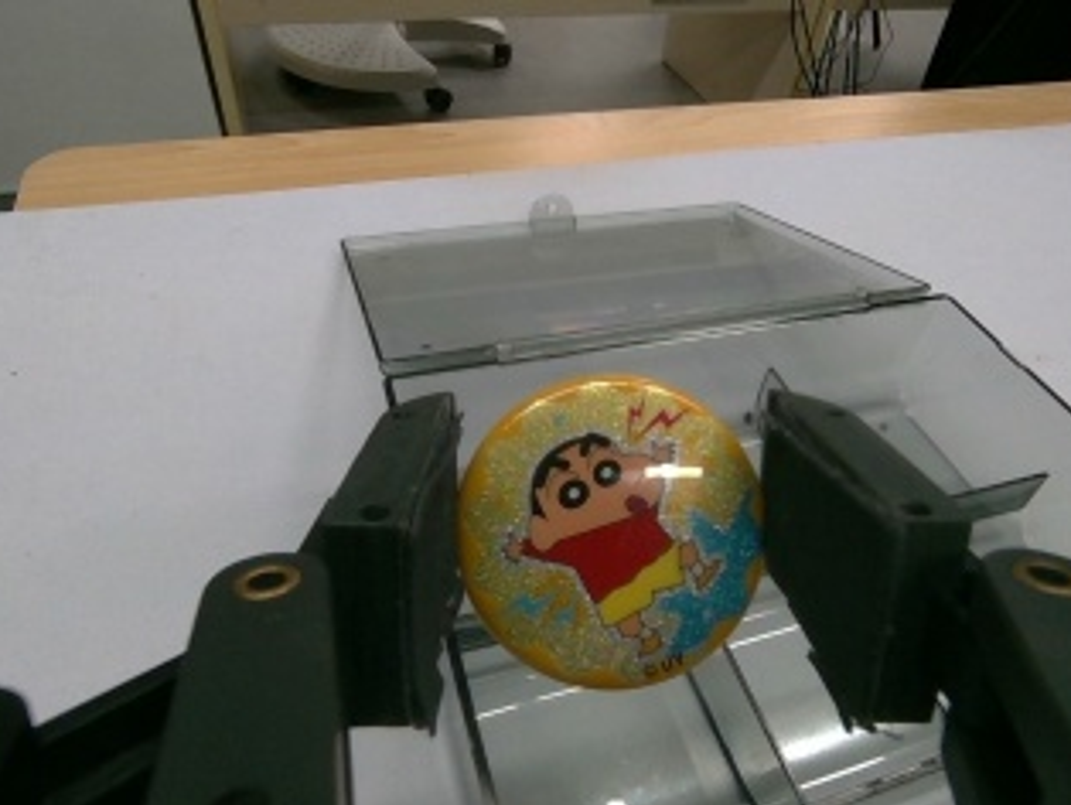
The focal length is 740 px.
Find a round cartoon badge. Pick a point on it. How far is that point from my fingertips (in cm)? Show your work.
Where the fingertips would meet: at (599, 458), depth ≈ 11.4 cm
Round cartoon badge: at (608, 489), depth ≈ 9.1 cm
Ahead = object depth - fingertip depth = 9.1 - 11.4 = -2.3 cm
Right of the fingertips ≈ -0.1 cm
Down from the fingertips ≈ 0.2 cm
Distance = sqrt(ahead^2 + right^2 + down^2) = sqrt((-2.3)^2 + (-0.1)^2 + 0.2^2) = 2.3 cm
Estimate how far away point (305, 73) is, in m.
1.657
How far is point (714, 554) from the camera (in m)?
0.091
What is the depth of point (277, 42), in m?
1.673
